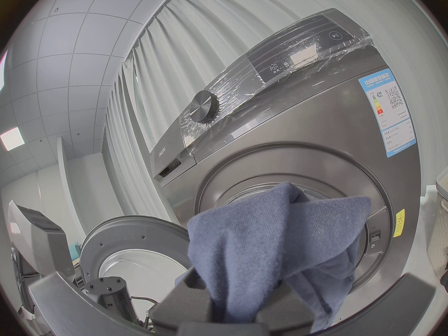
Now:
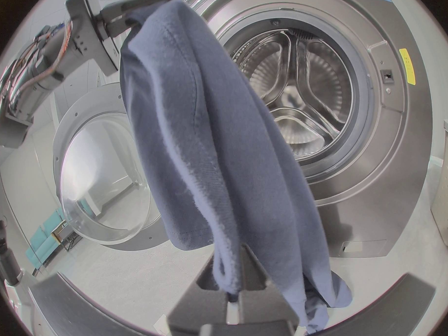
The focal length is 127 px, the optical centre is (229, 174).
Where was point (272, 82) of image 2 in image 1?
hidden
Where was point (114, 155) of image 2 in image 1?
[146, 279]
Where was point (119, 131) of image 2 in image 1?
[148, 264]
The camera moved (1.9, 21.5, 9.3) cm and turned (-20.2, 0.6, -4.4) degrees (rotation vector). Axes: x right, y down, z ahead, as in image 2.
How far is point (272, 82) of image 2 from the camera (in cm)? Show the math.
Same point in image 1: hidden, so can't triangulate
Depth ≈ 38.9 cm
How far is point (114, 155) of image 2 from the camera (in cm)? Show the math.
Same point in image 1: (146, 279)
Lens distortion: too large to triangulate
Depth ≈ 23.2 cm
